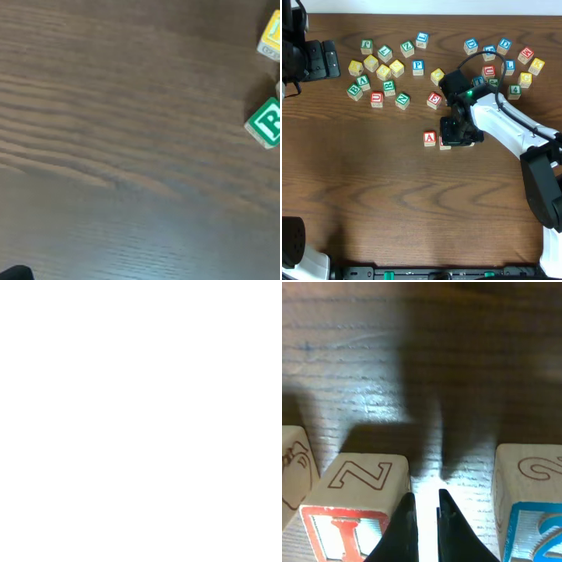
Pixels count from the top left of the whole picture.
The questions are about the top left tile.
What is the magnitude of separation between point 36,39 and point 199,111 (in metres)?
0.154

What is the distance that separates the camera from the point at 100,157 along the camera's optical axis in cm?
36.2

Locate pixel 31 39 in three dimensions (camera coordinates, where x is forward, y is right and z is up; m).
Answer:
(0.378, -0.091, 0.087)

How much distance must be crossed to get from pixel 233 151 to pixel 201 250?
0.090m

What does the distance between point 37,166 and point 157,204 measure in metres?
0.106

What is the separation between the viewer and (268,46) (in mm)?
323

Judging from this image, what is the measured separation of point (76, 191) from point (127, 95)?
9.3 centimetres

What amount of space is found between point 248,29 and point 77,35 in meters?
0.149

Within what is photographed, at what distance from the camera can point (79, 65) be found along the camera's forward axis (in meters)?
0.370

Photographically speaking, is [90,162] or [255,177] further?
[90,162]

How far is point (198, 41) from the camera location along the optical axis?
356 millimetres

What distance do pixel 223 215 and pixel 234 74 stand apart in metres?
0.124

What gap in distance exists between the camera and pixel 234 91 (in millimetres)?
348

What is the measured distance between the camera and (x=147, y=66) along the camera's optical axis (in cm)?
36.1

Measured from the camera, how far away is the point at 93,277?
35.5cm

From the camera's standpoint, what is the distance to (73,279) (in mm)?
358

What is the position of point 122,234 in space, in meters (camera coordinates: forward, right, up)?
(0.354, -0.014, -0.081)

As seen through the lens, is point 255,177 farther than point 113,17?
No

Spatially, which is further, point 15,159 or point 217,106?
point 15,159

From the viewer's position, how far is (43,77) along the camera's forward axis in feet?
1.228

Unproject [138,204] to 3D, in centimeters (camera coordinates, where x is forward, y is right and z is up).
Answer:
(35.4, 0.0, -5.5)
